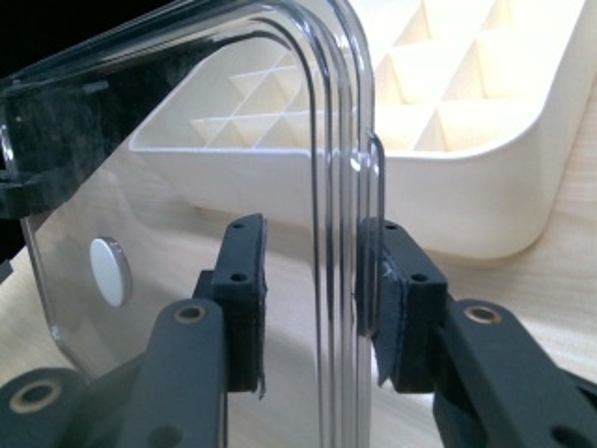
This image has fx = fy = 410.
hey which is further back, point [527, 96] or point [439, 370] point [527, 96]
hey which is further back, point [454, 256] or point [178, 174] point [454, 256]
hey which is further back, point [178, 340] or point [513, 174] point [513, 174]
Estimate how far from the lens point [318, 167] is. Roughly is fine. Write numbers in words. nine centimetres
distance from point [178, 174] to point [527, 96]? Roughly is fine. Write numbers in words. twenty-two centimetres
